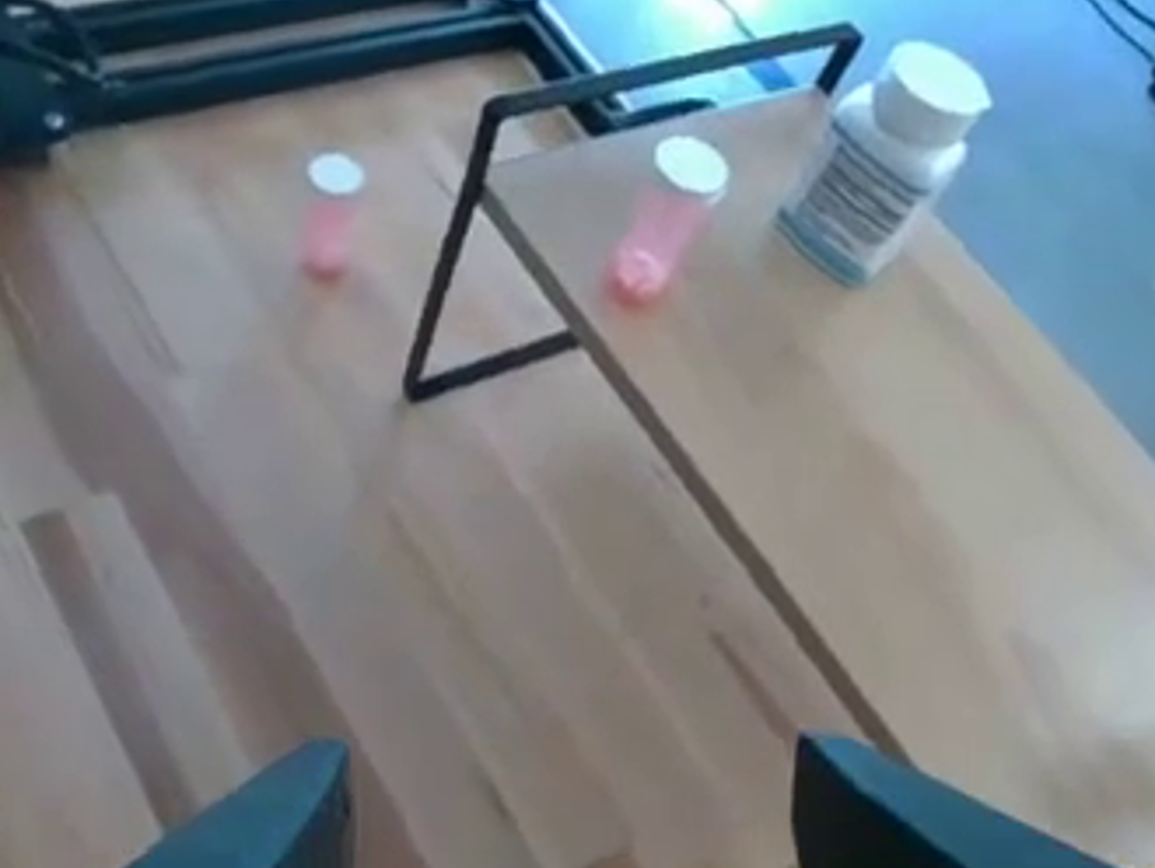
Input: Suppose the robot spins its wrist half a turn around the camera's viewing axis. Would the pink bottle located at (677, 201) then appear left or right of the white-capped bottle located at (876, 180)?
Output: right
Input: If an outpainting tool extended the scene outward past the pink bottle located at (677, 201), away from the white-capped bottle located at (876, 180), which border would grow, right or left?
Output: left
